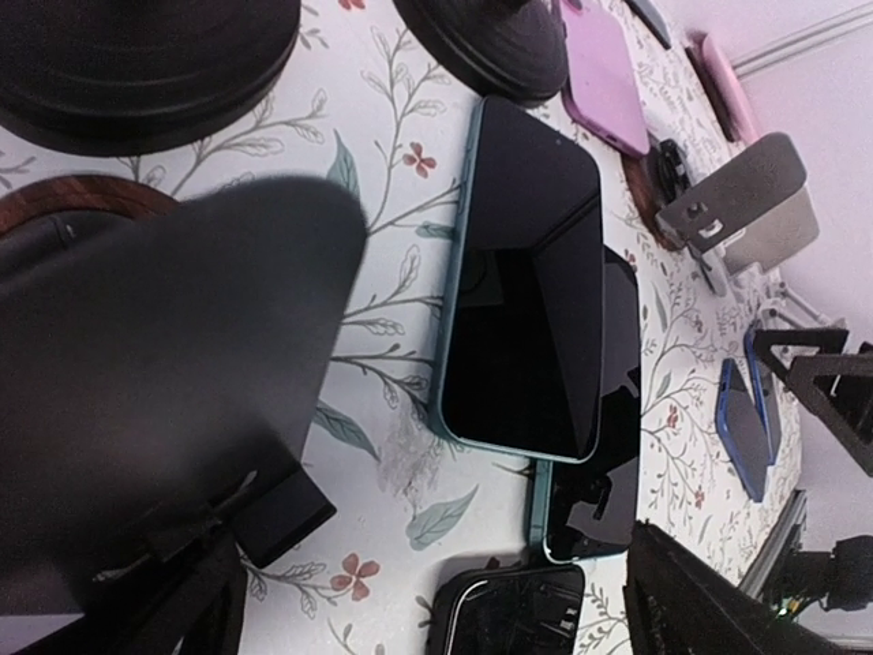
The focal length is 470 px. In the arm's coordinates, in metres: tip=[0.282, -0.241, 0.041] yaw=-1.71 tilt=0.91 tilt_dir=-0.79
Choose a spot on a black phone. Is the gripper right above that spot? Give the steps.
Black phone: at (498, 610)
Going straight down, the gripper lands at: (353, 527)
Error right in the image ~ 0.048 m
Error up in the image ~ -0.035 m
Image right, in the arm's axes = (cos(yaw), sin(yaw)) = (cos(-1.71), sin(-1.71)) = (-0.139, -0.990)
Image up, in the arm's axes = (-sin(yaw), cos(yaw)) = (0.990, -0.139)
Move = error right * image right + error up * image up = 0.048 * (-0.139, -0.990) + (-0.035) * (0.990, -0.139) = (-0.041, -0.043) m
Target = tip + move = (0.282, -0.241) + (-0.041, -0.043) = (0.241, -0.284) m
Distance to move = sqrt((-0.041)**2 + (-0.043)**2) = 0.059 m
Lined up (within 0.02 m)? 0.059 >= 0.02, so no
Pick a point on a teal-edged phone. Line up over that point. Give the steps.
Teal-edged phone: at (520, 341)
Going straight down, the gripper lands at: (353, 527)
Error right in the image ~ 0.055 m
Error up in the image ~ 0.058 m
Image right, in the arm's axes = (cos(yaw), sin(yaw)) = (cos(-1.71), sin(-1.71)) = (-0.139, -0.990)
Image up, in the arm's axes = (-sin(yaw), cos(yaw)) = (0.990, -0.139)
Move = error right * image right + error up * image up = 0.055 * (-0.139, -0.990) + 0.058 * (0.990, -0.139) = (0.050, -0.063) m
Target = tip + move = (0.282, -0.241) + (0.050, -0.063) = (0.332, -0.304) m
Distance to move = sqrt(0.050**2 + (-0.063)**2) = 0.080 m
Already lined up (within 0.02 m)? 0.080 >= 0.02, so no
